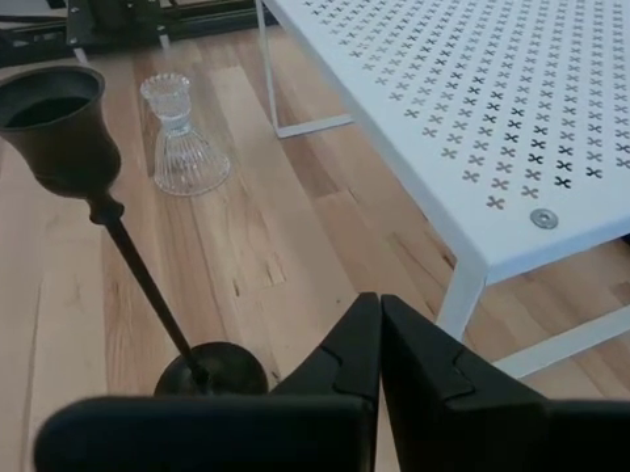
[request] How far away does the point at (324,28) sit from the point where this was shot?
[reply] Depth: 25.7 centimeters.
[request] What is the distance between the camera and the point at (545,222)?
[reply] 14.6 centimeters, roughly.
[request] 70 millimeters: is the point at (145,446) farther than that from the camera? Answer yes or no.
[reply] No.
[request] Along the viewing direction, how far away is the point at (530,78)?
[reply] I'd estimate 21.5 centimeters.
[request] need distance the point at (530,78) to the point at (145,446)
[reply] Roughly 24.0 centimeters.
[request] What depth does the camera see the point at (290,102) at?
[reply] I'd say 48.7 centimeters.
